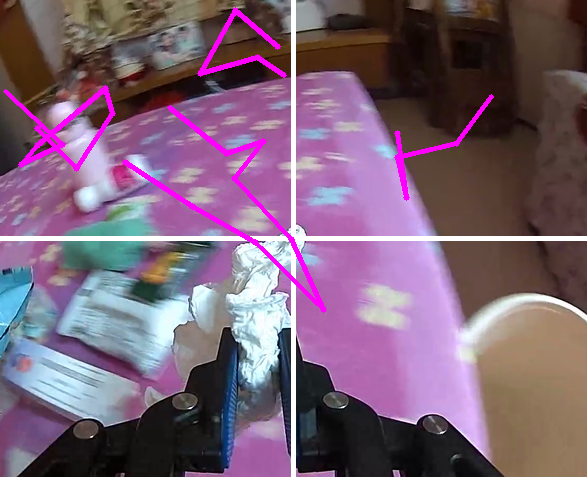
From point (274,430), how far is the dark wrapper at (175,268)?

about 15.5 cm

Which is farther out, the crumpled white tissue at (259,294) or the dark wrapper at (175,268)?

the dark wrapper

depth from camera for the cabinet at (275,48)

about 121.0 cm

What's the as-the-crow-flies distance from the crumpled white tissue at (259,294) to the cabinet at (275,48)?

about 137.4 cm

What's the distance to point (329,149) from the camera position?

about 42.0 cm

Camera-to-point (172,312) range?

about 24.8 cm

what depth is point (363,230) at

about 30.4 cm

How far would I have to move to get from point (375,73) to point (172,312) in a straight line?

about 140.2 cm

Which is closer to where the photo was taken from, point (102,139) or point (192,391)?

point (192,391)

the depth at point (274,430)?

about 18.5 cm

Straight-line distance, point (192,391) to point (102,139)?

about 78.8 cm

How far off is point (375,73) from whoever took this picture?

about 129.2 cm

